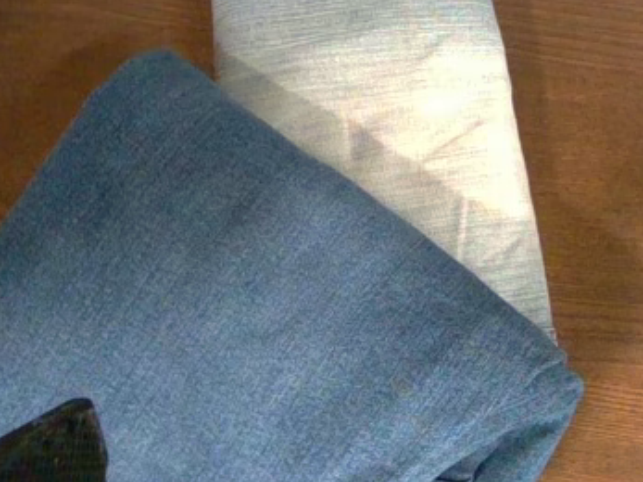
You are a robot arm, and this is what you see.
**Question:** Which is at less depth: the spot at (x=273, y=204) or the spot at (x=37, y=165)? Answer in JSON.
**Answer:** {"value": "spot at (x=273, y=204)"}

**Question:** Where along the depth axis is the spot at (x=569, y=355), counting from the camera? Use cm. Answer in JSON.
**Answer:** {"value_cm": 28.4}

**Question:** Estimate, in the real 3D scene, the distance from the spot at (x=37, y=165) to the spot at (x=377, y=451). Use cm. Answer in JSON.
**Answer:** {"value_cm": 26.4}

**Question:** I'd like to know the distance between the spot at (x=273, y=204) and the spot at (x=154, y=455). Use cm. Answer in JSON.
**Answer:** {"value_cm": 10.9}

**Question:** camera to the spot at (x=202, y=434) distance pls
Use cm. Answer in JSON.
**Answer:** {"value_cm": 24.1}

**Question:** From the camera, how far is the spot at (x=380, y=225)? Use cm. Answer in JSON.
**Answer:** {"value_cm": 23.5}

**Question:** Give the depth of the spot at (x=377, y=451) relative to the camera. Use cm. Answer in JSON.
**Answer:** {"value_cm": 21.1}

